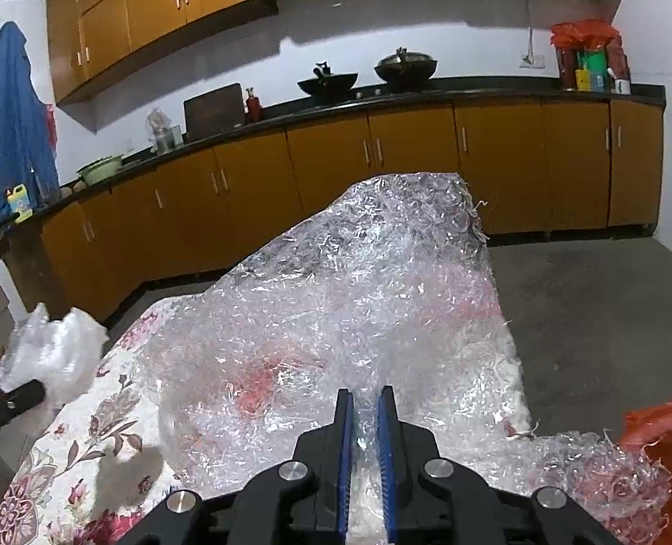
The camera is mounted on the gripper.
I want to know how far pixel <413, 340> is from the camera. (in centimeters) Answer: 12 centimeters
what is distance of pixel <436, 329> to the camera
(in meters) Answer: 0.12 meters
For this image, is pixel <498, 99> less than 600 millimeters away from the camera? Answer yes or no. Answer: no
